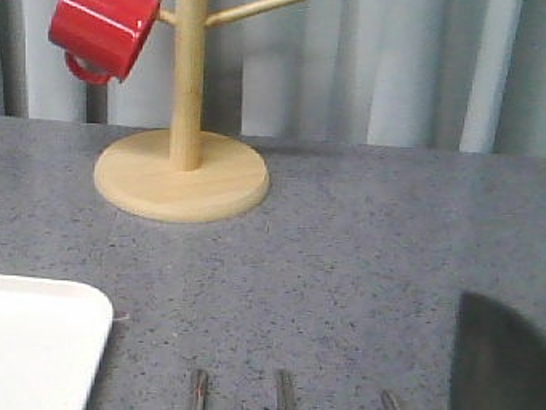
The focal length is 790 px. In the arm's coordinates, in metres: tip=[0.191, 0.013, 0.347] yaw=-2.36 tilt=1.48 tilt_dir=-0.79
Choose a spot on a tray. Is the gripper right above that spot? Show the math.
Tray: pixel (28, 329)
Spot straight below the gripper: below the image
Offset right in the image ≈ -0.110 m
Offset up in the image ≈ 0.302 m
Image right, in the arm's axes = (cos(yaw), sin(yaw)) = (cos(-2.36), sin(-2.36)) = (-0.710, -0.704)
Image up, in the arm's axes = (-sin(yaw), cos(yaw)) = (0.704, -0.710)
Move = offset right × image right + offset up × image up = -0.110 × (-0.710, -0.704) + 0.302 × (0.704, -0.710) = (0.291, -0.137) m
New position = tip + move = (0.191, 0.013) + (0.291, -0.137) = (0.482, -0.124) m
Distance to move = √(0.291² + (-0.137)²) = 0.322 m
Lined up (within 0.02 m)? 0.322 ≥ 0.02, so no
